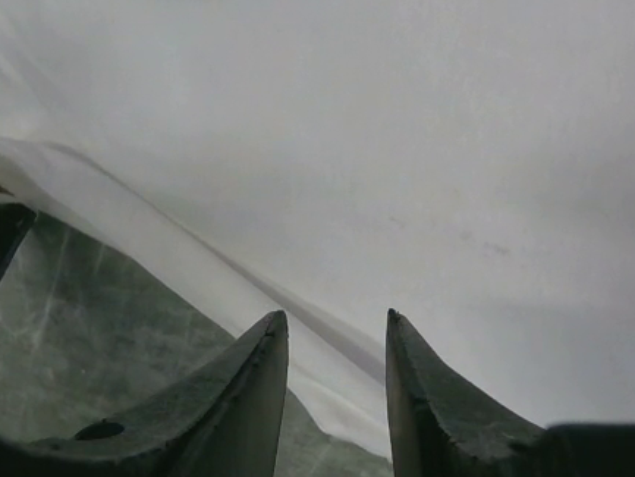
more distant: pixel <263, 44> or pixel <69, 423>: pixel <69, 423>
estimated depth of pixel <330, 66>: 252 millimetres
pixel <233, 168> z-depth: 287 millimetres
distance from camera to pixel <439, 9>: 224 millimetres
